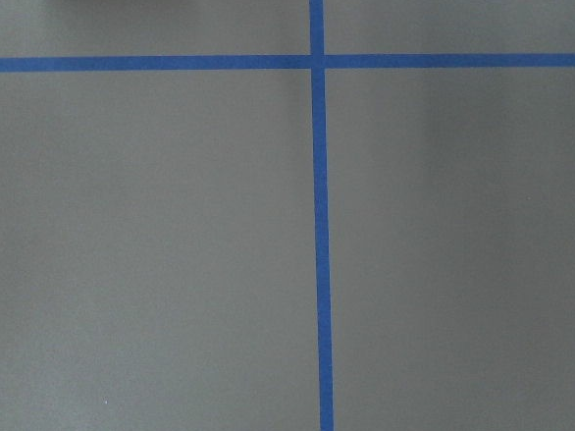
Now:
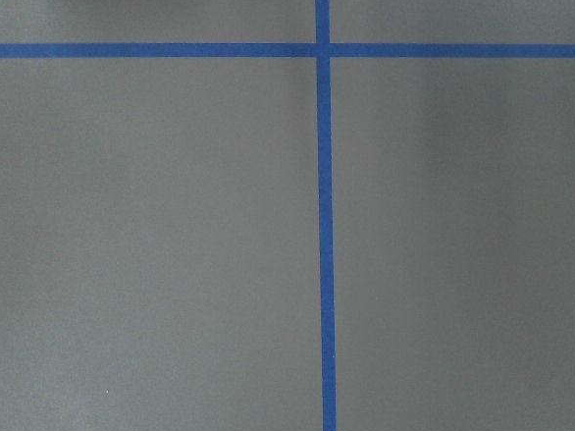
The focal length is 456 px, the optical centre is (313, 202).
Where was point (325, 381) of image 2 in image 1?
[323, 389]
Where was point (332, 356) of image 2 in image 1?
[329, 365]
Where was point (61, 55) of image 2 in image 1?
[59, 69]
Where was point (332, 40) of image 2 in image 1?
[326, 52]
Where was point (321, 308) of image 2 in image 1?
[318, 317]
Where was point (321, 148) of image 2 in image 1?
[316, 158]
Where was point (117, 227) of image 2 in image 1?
[115, 238]
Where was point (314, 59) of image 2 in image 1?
[309, 70]
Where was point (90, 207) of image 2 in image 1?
[88, 219]
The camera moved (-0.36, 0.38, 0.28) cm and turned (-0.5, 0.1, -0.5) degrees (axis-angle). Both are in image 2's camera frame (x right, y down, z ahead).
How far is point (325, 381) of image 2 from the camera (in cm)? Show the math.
In image 1: (323, 389)
Lens distortion: small
Corrected for the turn = (323, 389) rotated by (0.5, -0.1, 0.5) degrees = (321, 384)
Shift in x = 321 - 325 = -4 px, too small to triangulate
Depth by eye: about 34.1 cm
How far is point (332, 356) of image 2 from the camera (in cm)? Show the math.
In image 1: (329, 365)
Lens distortion: small
Corrected for the turn = (329, 365) rotated by (0.5, -0.1, 0.5) degrees = (327, 361)
Shift in x = 327 - 332 = -5 px, too small to triangulate
Depth by eye: about 34.0 cm
